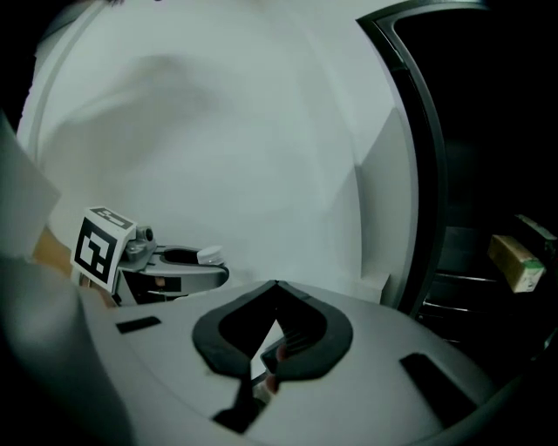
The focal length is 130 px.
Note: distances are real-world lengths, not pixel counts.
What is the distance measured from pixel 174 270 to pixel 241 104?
0.434 meters

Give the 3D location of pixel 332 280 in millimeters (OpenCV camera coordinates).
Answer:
(269, 309, 593)

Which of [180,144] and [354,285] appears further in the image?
[354,285]

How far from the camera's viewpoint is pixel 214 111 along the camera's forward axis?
0.264 metres

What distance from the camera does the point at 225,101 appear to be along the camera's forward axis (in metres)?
0.275

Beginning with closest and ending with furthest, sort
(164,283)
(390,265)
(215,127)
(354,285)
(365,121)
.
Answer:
(164,283)
(215,127)
(365,121)
(390,265)
(354,285)

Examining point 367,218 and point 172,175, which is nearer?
point 172,175

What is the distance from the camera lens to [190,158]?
0.810 ft

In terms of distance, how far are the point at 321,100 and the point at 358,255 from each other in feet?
2.026

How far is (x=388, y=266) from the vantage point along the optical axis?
436 mm

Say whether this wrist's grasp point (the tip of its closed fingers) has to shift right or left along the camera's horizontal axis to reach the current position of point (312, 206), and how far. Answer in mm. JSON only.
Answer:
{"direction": "right", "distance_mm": 139}

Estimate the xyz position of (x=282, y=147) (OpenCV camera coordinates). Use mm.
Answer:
(11, -232, 399)

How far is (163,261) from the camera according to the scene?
0.414 feet

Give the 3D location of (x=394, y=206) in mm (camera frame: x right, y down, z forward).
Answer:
(405, -40, 371)

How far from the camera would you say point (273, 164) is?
384mm

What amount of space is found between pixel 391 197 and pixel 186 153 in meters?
0.615

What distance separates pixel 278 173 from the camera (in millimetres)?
397

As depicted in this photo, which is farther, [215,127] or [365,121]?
[365,121]

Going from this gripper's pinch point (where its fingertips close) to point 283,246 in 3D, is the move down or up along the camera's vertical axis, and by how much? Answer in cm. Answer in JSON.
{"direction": "down", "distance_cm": 4.1}

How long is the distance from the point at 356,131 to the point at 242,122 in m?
0.394

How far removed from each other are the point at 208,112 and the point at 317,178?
43.1 cm

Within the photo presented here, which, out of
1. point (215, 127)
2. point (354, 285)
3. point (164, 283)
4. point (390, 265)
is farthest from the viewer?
point (354, 285)

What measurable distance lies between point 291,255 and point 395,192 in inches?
16.71

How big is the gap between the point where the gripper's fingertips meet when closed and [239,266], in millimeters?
263

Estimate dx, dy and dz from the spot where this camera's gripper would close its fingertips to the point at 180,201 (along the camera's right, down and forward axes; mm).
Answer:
(-204, -89, 135)

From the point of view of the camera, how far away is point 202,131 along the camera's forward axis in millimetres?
255

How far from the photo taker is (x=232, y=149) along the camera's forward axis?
30.5 centimetres
